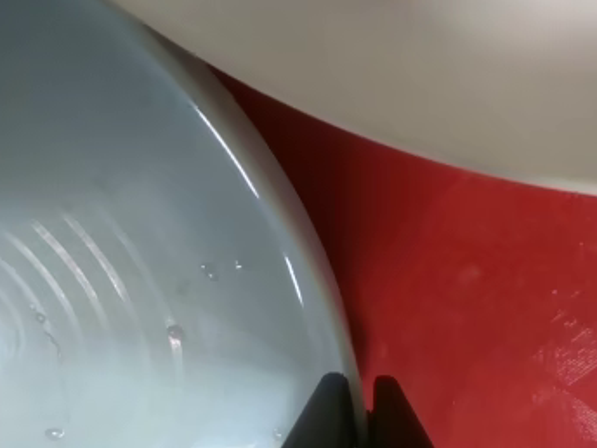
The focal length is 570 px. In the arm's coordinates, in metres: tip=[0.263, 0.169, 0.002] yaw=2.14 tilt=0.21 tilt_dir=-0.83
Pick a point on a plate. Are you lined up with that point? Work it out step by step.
Plate: pixel (44, 162)
Where the gripper would land: (367, 363)
Gap right in the picture ≈ -0.060 m
Gap up in the picture ≈ 0.034 m
Picture right, in the arm's axes = (cos(yaw), sin(yaw)) = (cos(2.14), sin(2.14)) = (-0.539, 0.842)
Picture up, in the arm's axes = (-sin(yaw), cos(yaw)) = (-0.842, -0.539)
Move = gap right × picture right + gap up × picture up = -0.060 × (-0.539, 0.842) + 0.034 × (-0.842, -0.539) = (0.004, -0.069) m
Target = tip + move = (0.263, 0.169) + (0.004, -0.069) = (0.267, 0.100) m
Distance to move = √(0.004² + (-0.069)²) = 0.069 m
Lined up (within 0.02 m)? 0.069 ≥ 0.02, so no
